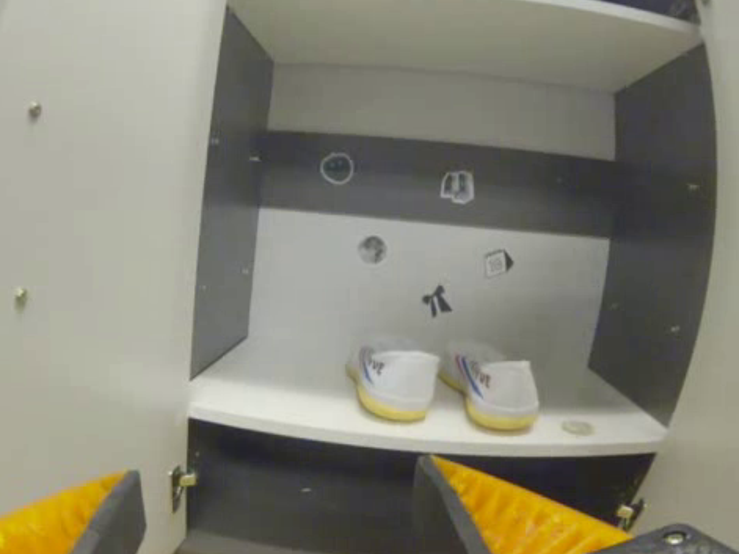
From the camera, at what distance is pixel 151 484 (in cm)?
37.8

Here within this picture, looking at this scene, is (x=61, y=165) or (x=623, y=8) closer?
(x=61, y=165)

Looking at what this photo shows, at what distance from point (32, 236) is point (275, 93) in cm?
52.0

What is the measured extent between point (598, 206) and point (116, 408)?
0.64 meters

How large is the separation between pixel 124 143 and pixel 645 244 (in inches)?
22.53

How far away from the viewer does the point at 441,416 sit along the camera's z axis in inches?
19.74

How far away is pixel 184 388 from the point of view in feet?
1.42

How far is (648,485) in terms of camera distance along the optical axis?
0.44 meters

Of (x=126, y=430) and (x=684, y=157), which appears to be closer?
(x=126, y=430)

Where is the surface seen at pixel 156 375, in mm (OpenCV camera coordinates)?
(-167, 94, 369)

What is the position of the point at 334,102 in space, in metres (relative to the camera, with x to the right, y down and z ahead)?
(-0.041, -0.269, 0.646)

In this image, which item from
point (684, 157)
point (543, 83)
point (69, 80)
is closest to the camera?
point (69, 80)

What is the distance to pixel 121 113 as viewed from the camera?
0.27m

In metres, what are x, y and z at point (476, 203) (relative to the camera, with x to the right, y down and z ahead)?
(0.146, -0.108, 0.657)

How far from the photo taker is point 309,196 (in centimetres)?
66.8

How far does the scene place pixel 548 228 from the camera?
25.83 inches

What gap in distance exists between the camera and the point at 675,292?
47.8cm

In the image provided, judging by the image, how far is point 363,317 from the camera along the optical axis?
27.17 inches

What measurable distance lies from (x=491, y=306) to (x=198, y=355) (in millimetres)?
391

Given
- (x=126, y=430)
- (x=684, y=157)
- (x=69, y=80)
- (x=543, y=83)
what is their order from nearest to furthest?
(x=69, y=80) → (x=126, y=430) → (x=684, y=157) → (x=543, y=83)

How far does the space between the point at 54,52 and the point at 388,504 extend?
28.27 inches

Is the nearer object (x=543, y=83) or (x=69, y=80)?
(x=69, y=80)

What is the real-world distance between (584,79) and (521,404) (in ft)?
1.53
